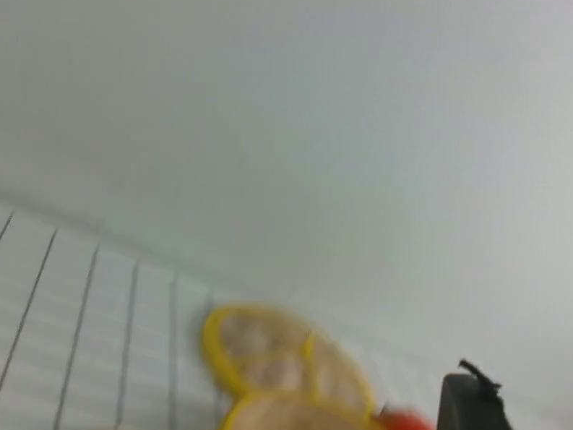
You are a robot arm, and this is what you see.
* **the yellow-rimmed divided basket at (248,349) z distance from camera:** 28.4 in.
